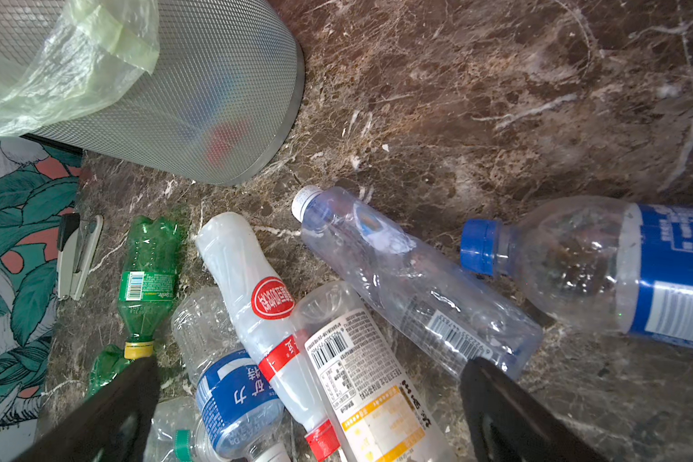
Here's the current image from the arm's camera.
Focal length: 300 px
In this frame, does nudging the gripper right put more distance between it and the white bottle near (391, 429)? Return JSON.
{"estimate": false}
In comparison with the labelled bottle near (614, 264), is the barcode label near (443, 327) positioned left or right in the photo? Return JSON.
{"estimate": "left"}
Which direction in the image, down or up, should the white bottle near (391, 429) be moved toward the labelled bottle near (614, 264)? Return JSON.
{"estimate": "up"}
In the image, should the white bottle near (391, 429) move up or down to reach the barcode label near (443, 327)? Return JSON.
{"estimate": "up"}
